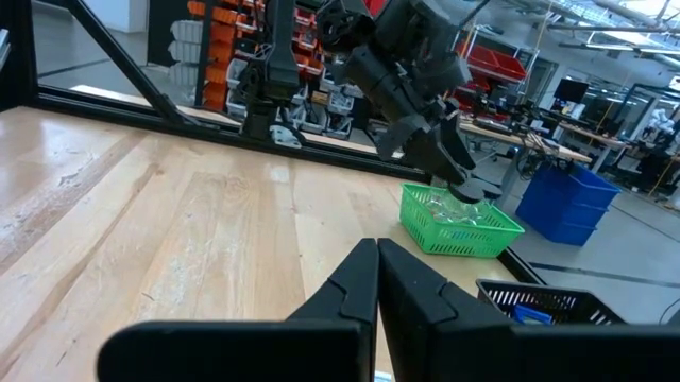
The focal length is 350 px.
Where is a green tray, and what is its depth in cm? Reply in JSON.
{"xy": [480, 240], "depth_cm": 47.6}
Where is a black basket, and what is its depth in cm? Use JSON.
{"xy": [572, 306], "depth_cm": 37.3}
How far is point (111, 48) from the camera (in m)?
0.521
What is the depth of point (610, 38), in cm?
444.5
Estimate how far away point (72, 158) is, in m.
0.438
